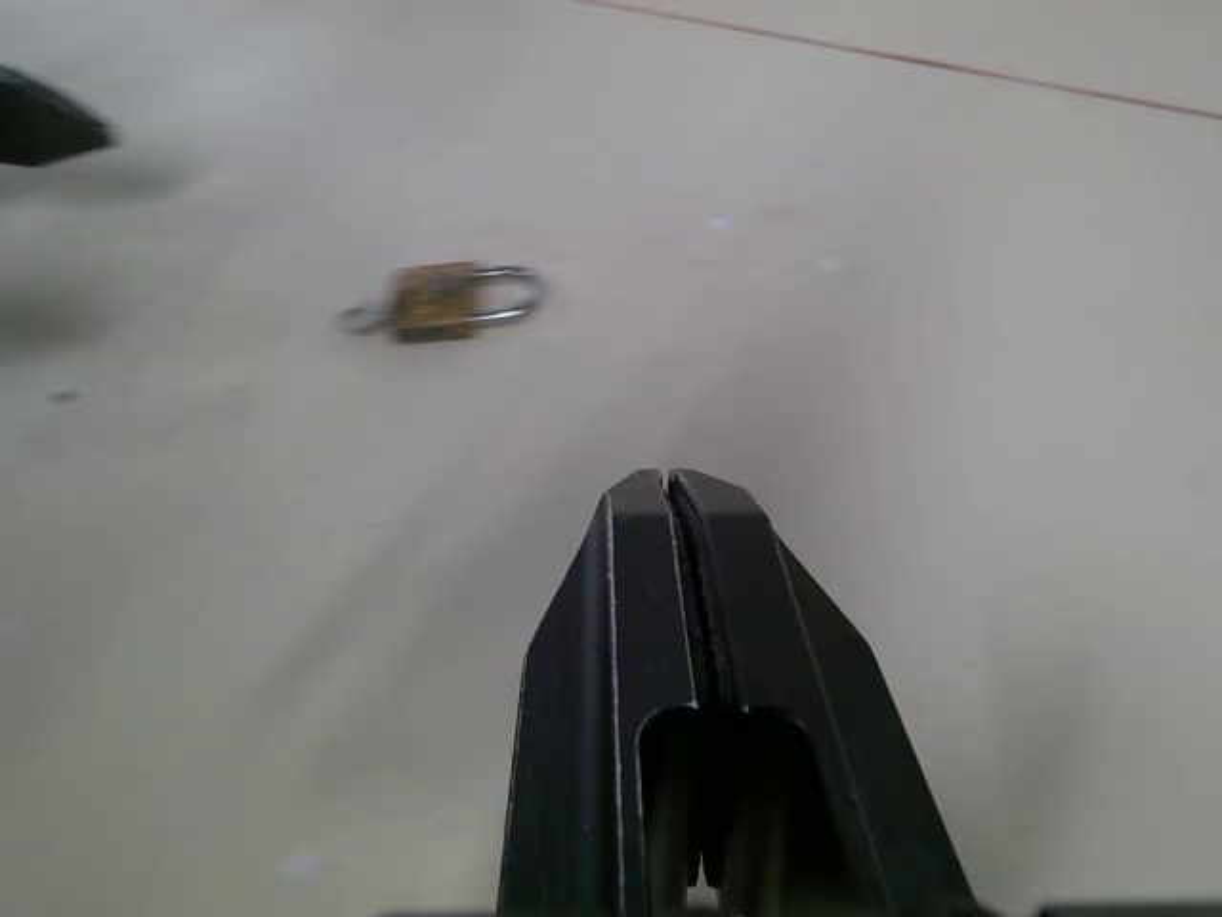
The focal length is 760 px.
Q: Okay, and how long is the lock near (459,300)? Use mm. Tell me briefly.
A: Probably 56 millimetres.
